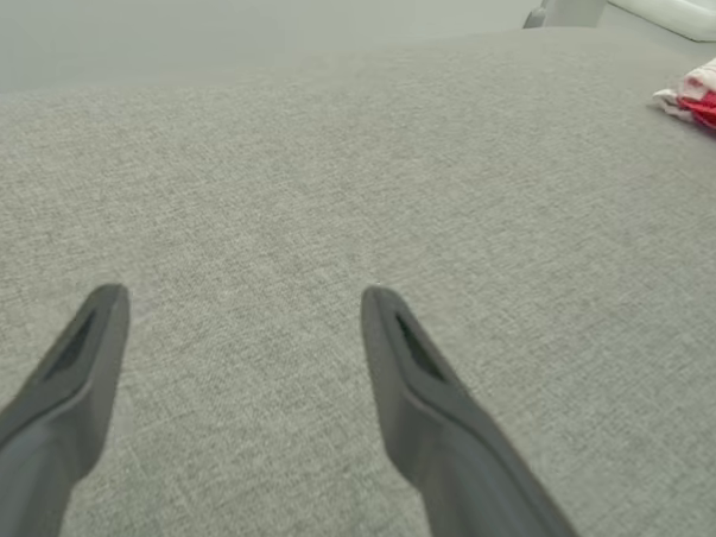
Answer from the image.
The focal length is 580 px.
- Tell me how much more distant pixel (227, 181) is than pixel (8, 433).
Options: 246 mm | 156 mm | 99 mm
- 156 mm
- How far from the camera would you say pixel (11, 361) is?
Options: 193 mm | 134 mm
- 134 mm
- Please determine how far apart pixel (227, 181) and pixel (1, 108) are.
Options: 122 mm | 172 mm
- 122 mm
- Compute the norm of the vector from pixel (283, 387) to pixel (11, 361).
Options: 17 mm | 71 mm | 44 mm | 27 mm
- 71 mm
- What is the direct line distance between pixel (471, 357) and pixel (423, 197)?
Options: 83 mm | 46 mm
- 83 mm
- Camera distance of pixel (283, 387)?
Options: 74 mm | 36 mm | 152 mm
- 152 mm
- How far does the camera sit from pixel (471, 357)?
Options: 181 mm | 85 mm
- 181 mm
